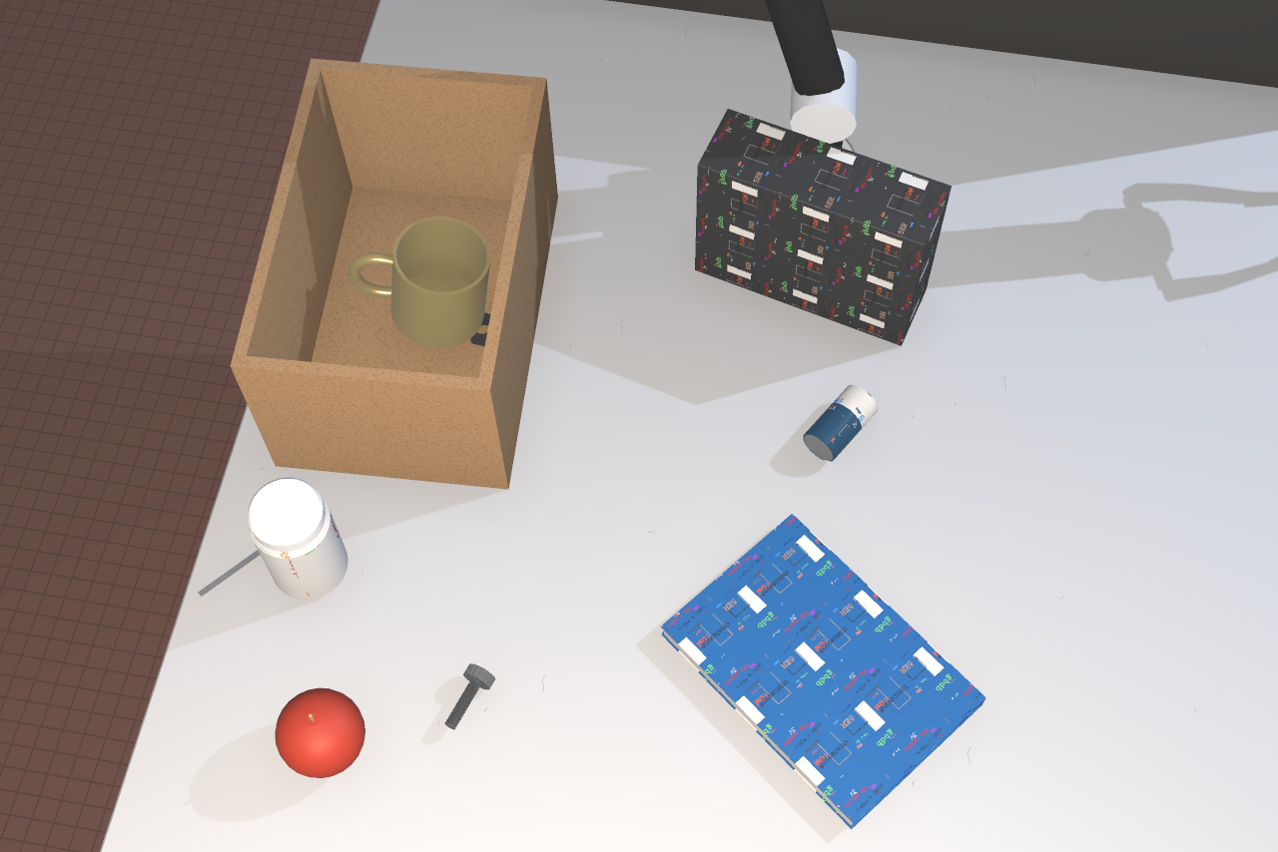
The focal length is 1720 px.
farther from camera: the book near [822, 668] than point [249, 264]? Answer yes or no.
no

Work out how far the battery near [840, 423] is from the camera's viewpoint.
around 1.43 m

how far the jar near [298, 538] from point [249, 264]
around 1.29 m

